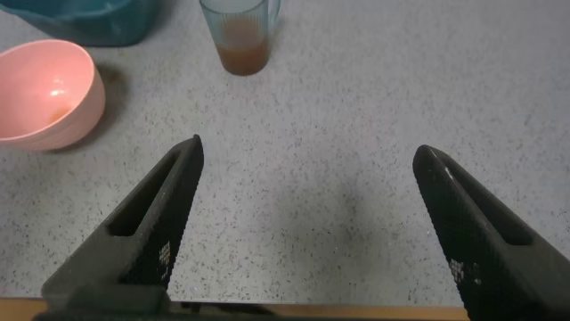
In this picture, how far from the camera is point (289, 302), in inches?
The camera sees point (289, 302) at a depth of 11.4 in.
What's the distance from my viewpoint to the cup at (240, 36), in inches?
Looking through the camera, the cup at (240, 36) is about 14.2 in away.
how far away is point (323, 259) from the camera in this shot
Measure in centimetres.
Measured from the camera, point (323, 259) is 30.8 cm away.
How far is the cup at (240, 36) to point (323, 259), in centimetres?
Going straight from the cup at (240, 36) to point (323, 259) covers 28.4 cm.
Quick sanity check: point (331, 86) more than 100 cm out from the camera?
Nope.
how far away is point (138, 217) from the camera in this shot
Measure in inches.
The camera is separated from point (138, 217) by 3.4 in.
